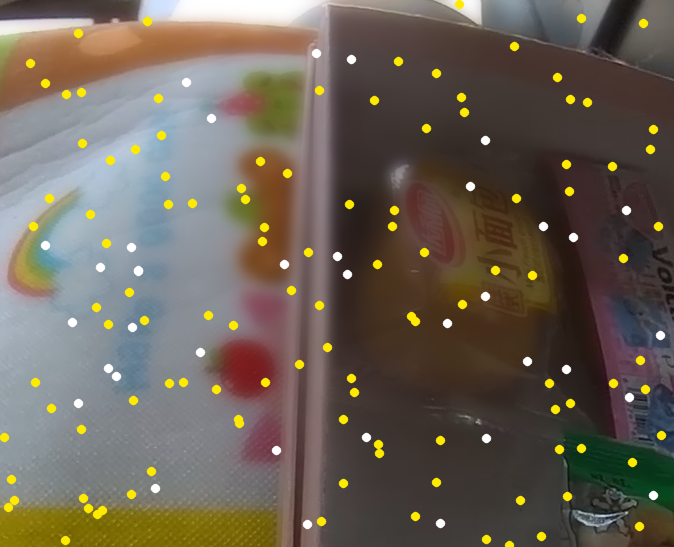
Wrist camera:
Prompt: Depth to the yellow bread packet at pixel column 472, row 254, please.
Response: 19 centimetres

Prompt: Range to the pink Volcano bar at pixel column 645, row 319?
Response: 20 centimetres

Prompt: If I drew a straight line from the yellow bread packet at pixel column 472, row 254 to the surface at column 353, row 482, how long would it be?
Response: 7 centimetres

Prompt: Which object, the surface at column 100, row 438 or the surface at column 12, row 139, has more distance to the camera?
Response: The surface at column 12, row 139

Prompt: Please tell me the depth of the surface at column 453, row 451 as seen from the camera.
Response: 19 centimetres

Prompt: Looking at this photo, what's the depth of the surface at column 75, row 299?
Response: 20 centimetres

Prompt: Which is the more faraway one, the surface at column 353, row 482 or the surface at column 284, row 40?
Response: The surface at column 284, row 40

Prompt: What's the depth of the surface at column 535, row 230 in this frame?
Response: 20 centimetres

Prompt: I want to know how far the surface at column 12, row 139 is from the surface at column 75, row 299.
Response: 11 centimetres

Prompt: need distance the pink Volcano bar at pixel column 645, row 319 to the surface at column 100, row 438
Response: 17 centimetres

